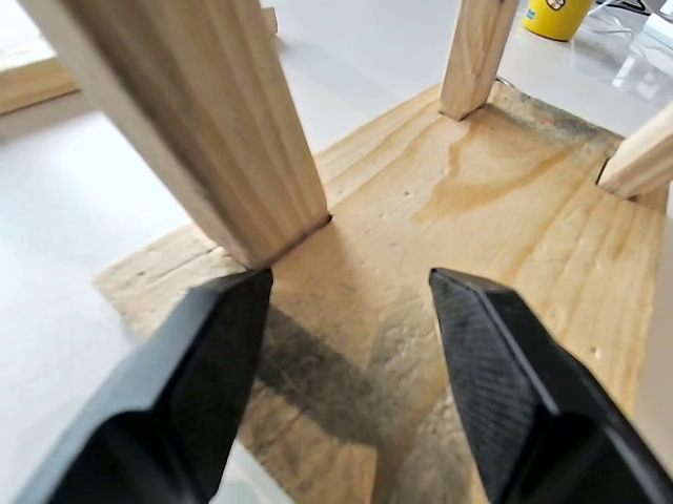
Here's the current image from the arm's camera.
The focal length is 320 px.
- How long would a straight line from the spot at (407, 363) to the spot at (484, 36) be, in centimeters?
= 16.5
- How far does the spot at (136, 274) lie from the point of view of this shot, in centimeters?
= 10.3
- I'd like to know which is nearer the camera: the spot at (313, 271) or the spot at (484, 36).
= spot at (313, 271)
- Quick one: depth of the spot at (407, 363), in centimeters?
= 9.7
- What's the camera depth reading for the spot at (290, 230), in centimeters?
= 11.9
